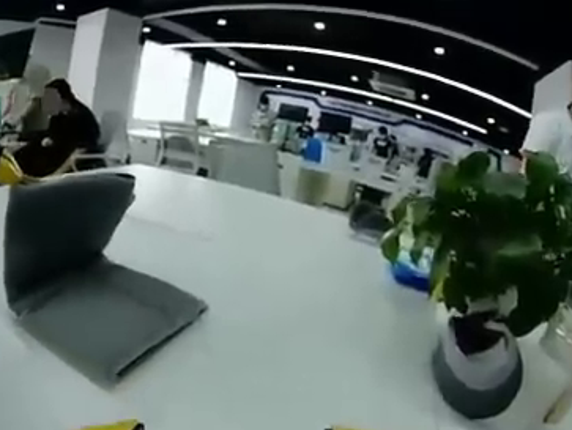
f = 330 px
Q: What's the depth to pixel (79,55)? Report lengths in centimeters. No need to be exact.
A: 323
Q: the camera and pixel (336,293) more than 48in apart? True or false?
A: false
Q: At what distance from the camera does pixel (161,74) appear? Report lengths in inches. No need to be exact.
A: 189
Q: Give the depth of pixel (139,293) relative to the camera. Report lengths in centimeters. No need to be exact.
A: 39
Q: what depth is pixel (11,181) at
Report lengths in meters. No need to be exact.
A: 0.29
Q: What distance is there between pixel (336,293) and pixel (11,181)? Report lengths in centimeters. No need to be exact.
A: 51
